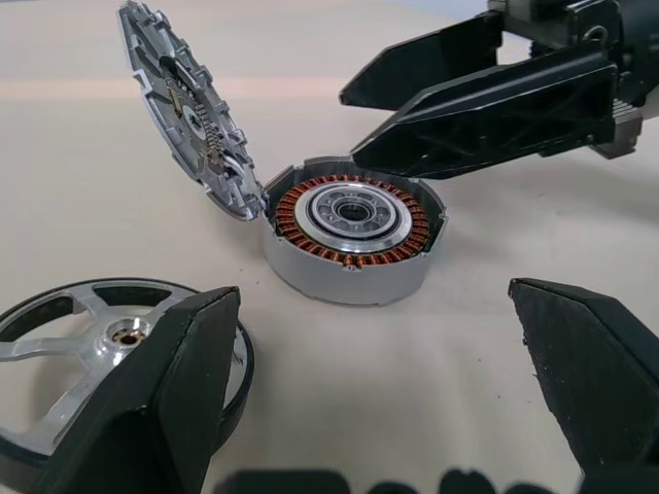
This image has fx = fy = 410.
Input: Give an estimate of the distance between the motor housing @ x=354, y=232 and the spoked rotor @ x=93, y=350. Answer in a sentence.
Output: Measured in 3D, the distance from the motor housing @ x=354, y=232 to the spoked rotor @ x=93, y=350 is 4.1 inches.
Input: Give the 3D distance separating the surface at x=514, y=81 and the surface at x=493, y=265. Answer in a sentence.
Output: Going straight from the surface at x=514, y=81 to the surface at x=493, y=265 covers 4.4 inches.
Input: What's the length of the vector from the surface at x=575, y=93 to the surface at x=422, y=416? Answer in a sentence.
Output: A string stretched from the surface at x=575, y=93 to the surface at x=422, y=416 would measure 4.4 inches.
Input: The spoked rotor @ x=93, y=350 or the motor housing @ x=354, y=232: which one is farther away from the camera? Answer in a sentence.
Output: Out of the spoked rotor @ x=93, y=350 and the motor housing @ x=354, y=232, the one further from the camera is the motor housing.
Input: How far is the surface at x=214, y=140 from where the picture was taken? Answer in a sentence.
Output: Measured from the camera, the surface at x=214, y=140 is 6.2 inches away.
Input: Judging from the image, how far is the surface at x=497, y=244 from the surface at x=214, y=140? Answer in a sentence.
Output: The straight-line distance between the surface at x=497, y=244 and the surface at x=214, y=140 is 5.9 inches.
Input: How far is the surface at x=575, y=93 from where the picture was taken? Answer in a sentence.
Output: The surface at x=575, y=93 sits 4.4 inches from the camera.
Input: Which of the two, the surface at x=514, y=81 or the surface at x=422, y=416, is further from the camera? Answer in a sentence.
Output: Between the surface at x=514, y=81 and the surface at x=422, y=416, the more distant from the lens is the surface at x=422, y=416.
